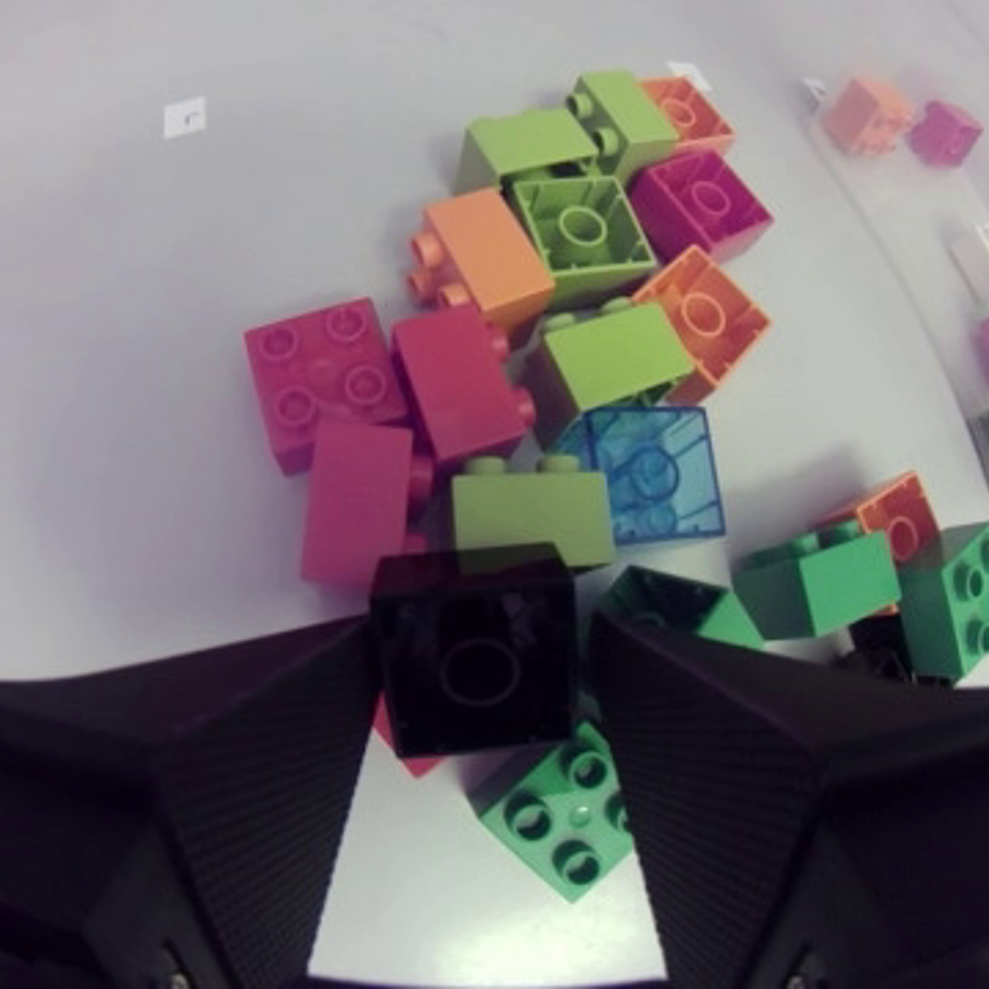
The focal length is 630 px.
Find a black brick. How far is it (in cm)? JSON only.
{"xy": [471, 638], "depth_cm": 9.6}
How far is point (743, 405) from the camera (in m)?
0.175
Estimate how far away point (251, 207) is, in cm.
16.5
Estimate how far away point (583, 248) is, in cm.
15.5
